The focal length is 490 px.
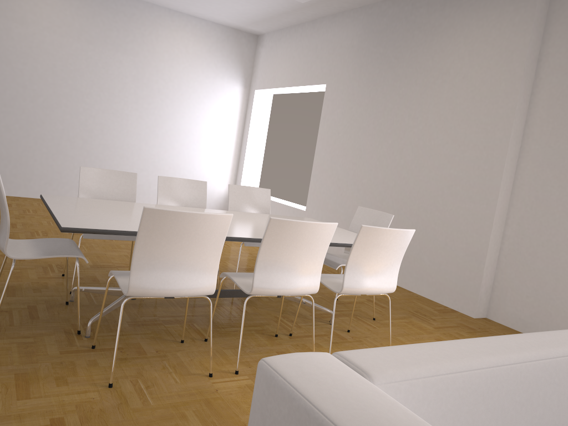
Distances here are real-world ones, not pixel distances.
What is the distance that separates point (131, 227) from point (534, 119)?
3876mm

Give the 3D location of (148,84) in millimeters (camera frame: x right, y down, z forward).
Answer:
(-2355, -2060, 8539)

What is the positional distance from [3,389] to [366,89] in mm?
5465

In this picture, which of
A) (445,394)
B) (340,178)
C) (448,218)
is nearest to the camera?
(445,394)

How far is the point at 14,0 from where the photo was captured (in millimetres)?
7347

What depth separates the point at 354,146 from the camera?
6679 mm

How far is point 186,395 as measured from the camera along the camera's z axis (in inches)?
97.8

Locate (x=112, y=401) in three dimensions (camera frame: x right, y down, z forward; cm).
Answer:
(-81, 94, 232)

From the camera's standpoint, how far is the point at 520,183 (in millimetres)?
4769

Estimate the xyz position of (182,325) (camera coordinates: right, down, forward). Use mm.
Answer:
(-705, 858, 3425)

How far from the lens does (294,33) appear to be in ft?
27.2

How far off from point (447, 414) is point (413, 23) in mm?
5647

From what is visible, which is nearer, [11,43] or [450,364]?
[450,364]

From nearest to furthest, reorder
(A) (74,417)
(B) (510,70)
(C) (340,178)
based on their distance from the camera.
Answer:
(A) (74,417) → (B) (510,70) → (C) (340,178)

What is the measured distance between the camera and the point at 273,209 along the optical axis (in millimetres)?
8349

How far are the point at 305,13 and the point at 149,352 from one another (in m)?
6.07

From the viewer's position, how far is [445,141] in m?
5.37

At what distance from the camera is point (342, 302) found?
184 inches

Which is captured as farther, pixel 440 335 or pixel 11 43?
pixel 11 43

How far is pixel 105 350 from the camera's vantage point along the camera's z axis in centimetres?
284

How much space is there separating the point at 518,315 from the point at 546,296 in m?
0.34

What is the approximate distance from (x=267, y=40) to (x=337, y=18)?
85.0 inches

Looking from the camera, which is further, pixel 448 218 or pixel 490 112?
pixel 448 218
